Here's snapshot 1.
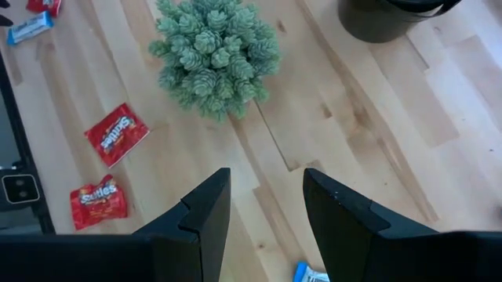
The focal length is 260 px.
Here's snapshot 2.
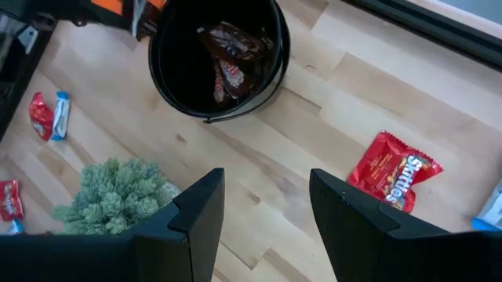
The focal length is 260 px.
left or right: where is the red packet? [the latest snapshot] Right.
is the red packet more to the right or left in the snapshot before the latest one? Left.
